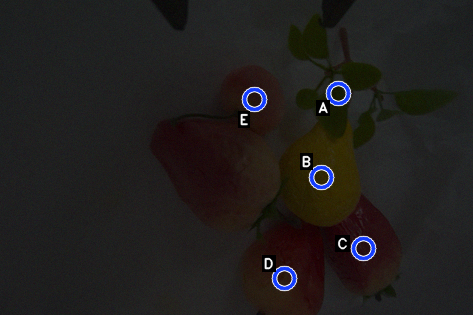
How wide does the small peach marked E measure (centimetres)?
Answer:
approx. 3.9cm
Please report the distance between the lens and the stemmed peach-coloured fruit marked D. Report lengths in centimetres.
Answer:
approx. 14.6cm
